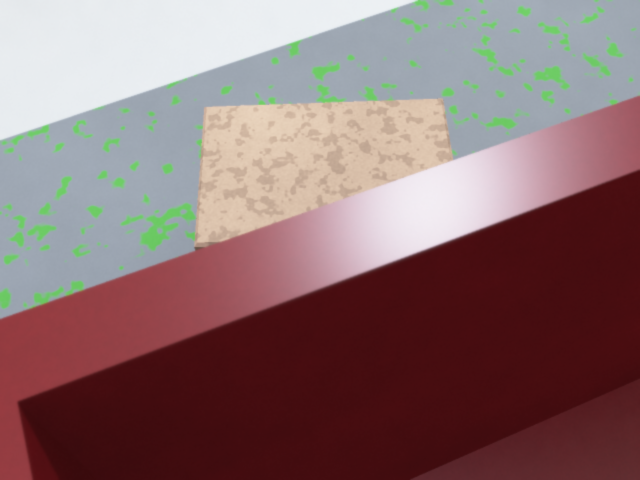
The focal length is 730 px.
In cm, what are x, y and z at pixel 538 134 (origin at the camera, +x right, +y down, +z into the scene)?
(2.8, -1.4, 9.3)

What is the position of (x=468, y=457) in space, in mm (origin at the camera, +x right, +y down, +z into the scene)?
(38, 56, 187)

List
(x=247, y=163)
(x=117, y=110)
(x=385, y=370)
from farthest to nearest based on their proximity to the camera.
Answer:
(x=117, y=110), (x=247, y=163), (x=385, y=370)

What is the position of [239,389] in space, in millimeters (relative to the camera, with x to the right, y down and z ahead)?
(-11, 20, 95)

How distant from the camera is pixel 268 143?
19.1cm

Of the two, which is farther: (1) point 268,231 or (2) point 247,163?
(2) point 247,163

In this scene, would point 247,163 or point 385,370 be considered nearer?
point 385,370

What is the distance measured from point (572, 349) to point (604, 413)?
5.9 cm

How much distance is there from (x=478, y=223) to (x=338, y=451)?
0.224ft

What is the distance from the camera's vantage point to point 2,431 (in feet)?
0.24

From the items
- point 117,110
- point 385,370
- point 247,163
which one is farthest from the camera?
point 117,110

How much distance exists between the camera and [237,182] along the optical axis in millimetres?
185

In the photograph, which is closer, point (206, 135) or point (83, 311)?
point (83, 311)

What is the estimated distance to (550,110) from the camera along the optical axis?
0.26m

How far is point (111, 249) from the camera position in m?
0.23

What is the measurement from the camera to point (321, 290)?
8.2 cm

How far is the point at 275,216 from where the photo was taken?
0.18 meters

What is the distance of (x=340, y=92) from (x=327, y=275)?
188mm

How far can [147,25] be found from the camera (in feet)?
5.40

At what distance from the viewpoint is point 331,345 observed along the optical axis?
9.6 cm

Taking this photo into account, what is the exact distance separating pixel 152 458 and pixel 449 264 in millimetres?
50

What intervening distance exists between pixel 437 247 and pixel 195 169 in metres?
0.17
